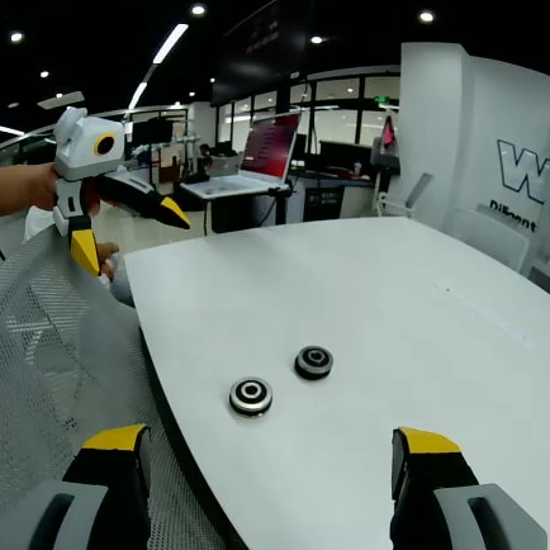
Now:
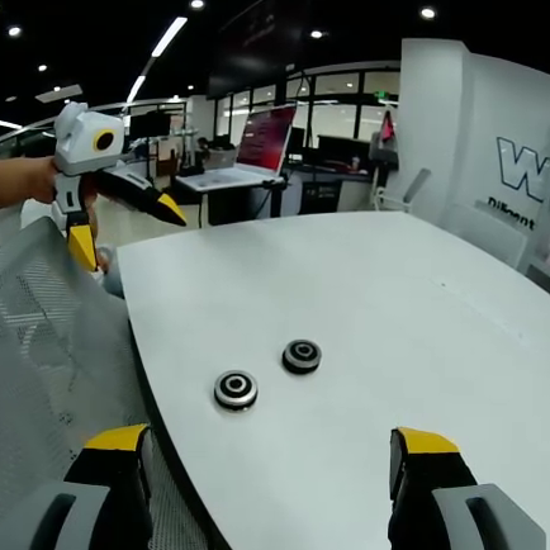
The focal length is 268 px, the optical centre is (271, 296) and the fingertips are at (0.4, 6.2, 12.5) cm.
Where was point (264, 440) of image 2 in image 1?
[277, 446]
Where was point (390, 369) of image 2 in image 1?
[398, 373]
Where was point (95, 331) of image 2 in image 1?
[102, 337]
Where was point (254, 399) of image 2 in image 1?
[269, 405]
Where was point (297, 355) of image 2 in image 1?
[309, 361]
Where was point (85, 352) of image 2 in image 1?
[92, 358]
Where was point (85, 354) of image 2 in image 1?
[92, 360]
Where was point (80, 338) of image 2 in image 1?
[86, 344]
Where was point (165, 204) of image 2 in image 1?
[168, 207]
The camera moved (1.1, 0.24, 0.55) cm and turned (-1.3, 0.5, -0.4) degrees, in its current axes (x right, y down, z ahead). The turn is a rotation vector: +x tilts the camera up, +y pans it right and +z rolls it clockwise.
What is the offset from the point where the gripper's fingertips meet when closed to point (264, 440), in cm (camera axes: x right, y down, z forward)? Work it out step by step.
Same point in image 1: (277, 446)
Lens distortion: too large to triangulate
Depth ≈ 22.2 cm
Right of the camera ≈ -0.6 cm
Down from the camera ≈ 13.2 cm
From the fingertips = (right, down, depth) − fingertips = (-0.6, 13.2, 22.2) − (0.4, 6.2, 12.5) = (-1.0, 7.0, 9.7) cm
If I closed now, would that point be between the fingertips? no
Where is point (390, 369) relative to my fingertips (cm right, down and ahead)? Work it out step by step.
Same point in image 1: (398, 373)
Lens distortion: too large to triangulate
Depth ≈ 30.6 cm
Right of the camera ≈ 15.1 cm
Down from the camera ≈ 9.2 cm
From the fingertips = (right, down, depth) − fingertips = (15.1, 9.2, 30.6) − (0.4, 6.2, 12.5) = (14.7, 3.0, 18.1) cm
If I closed now, would that point be between the fingertips? no
